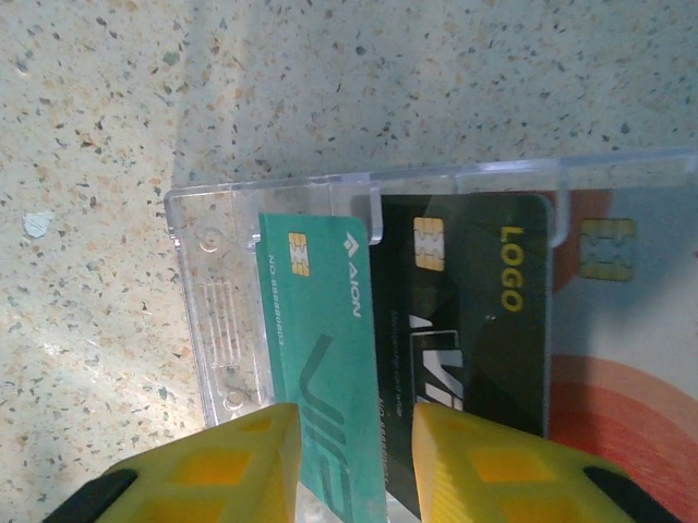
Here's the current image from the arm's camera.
1. If we want the gripper farther from the black card at column 469, row 316, do we nudge it right or left?
Left
2. in the image, relative to the black card at column 469, row 316, is the tilted teal card at column 317, row 328 left or right?
Left
